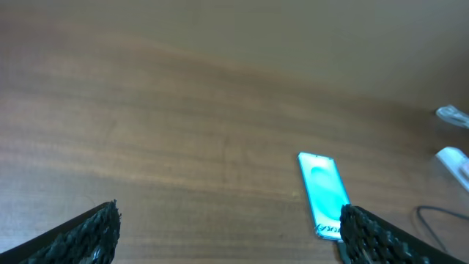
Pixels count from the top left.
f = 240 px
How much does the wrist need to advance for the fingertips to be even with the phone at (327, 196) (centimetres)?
20.9 cm
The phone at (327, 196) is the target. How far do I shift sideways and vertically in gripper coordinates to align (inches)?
right 5.5 in; down 6.8 in
